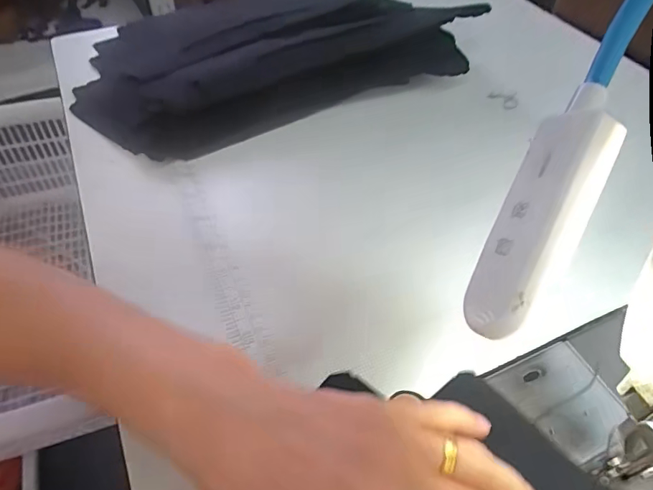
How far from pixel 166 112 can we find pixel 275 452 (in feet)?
0.94

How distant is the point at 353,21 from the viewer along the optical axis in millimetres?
446

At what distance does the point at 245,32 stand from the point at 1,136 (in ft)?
1.29

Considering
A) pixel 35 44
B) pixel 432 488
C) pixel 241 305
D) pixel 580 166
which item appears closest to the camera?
pixel 580 166

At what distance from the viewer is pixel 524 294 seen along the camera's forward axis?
0.455ft

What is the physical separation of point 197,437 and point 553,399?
7.21 inches

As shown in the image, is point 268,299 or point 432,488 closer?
point 432,488

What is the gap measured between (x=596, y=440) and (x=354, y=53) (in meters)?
0.33

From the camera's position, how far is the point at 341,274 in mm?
289

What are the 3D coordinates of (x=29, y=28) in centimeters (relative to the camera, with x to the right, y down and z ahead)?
(-99.4, -72.3, 156.0)

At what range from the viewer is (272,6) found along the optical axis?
19.42 inches

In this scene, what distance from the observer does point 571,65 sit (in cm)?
61.2

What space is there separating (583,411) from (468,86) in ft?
0.96

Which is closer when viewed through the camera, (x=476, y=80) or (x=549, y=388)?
(x=549, y=388)

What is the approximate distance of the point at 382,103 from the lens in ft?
1.41

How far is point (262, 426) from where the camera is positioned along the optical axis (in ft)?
0.54

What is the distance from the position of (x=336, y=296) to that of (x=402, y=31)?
282mm

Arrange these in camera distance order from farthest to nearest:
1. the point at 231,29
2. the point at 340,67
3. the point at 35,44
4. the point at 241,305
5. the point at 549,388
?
the point at 35,44 > the point at 231,29 > the point at 340,67 > the point at 241,305 > the point at 549,388

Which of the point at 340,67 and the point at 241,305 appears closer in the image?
the point at 241,305

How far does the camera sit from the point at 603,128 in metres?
0.14

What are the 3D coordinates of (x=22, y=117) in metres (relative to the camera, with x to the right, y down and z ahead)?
(-0.402, -0.168, 0.617)

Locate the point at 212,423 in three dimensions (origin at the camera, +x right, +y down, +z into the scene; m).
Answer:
(-0.041, 0.064, 0.169)

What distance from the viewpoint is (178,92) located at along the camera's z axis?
373 millimetres
